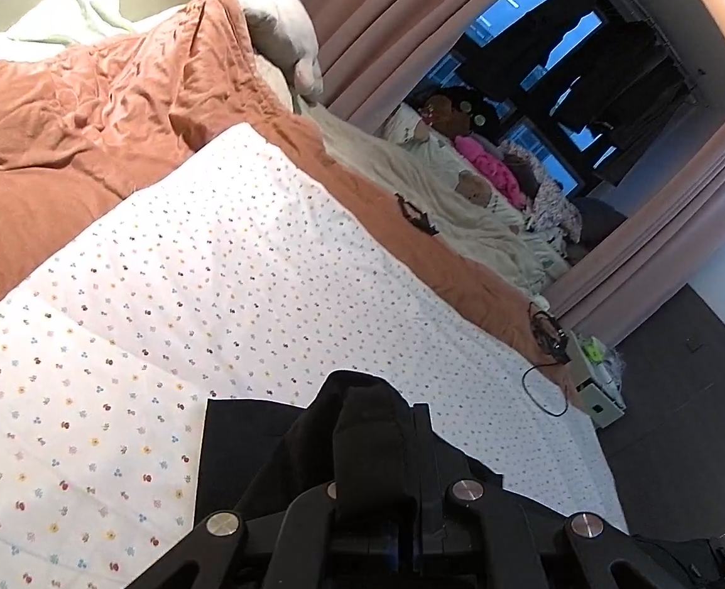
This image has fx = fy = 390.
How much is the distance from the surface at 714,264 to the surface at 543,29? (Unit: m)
1.59 m
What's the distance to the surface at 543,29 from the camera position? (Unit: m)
1.43 m
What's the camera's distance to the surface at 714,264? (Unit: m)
1.52 m
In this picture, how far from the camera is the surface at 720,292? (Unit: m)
1.42 m
